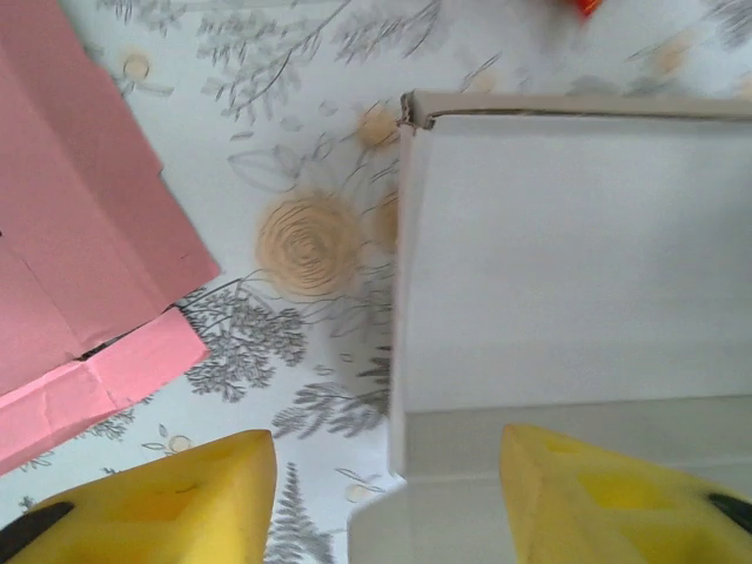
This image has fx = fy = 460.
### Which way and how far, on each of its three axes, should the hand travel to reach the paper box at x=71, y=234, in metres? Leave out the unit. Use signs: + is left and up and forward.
+0.101, +0.022, +0.067

